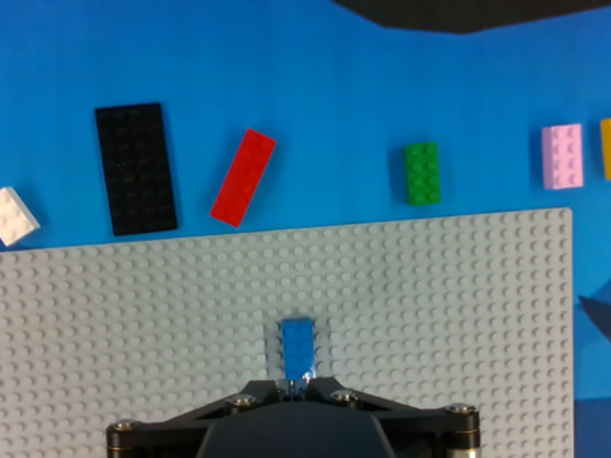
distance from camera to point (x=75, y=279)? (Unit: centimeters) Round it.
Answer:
About 29 centimeters from the camera.
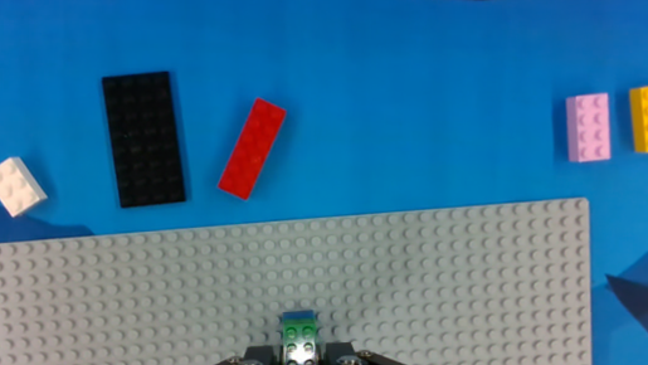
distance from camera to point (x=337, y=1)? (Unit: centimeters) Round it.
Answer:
About 28 centimeters from the camera.
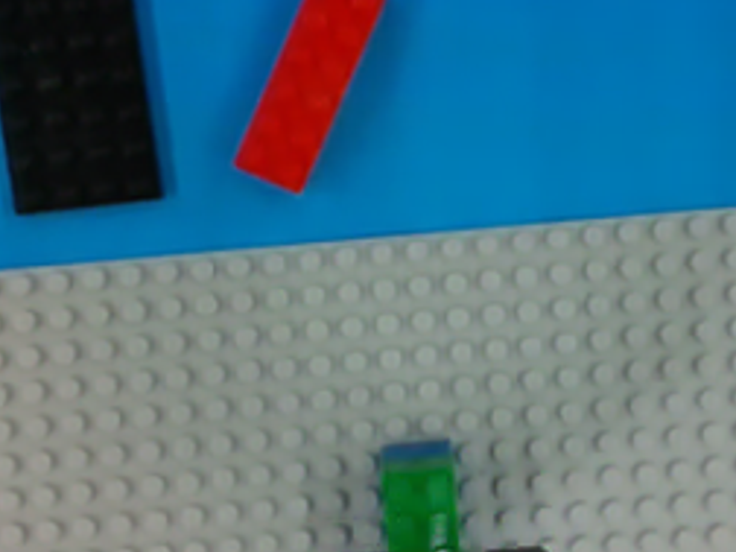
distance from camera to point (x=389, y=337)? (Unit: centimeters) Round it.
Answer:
About 30 centimeters from the camera.
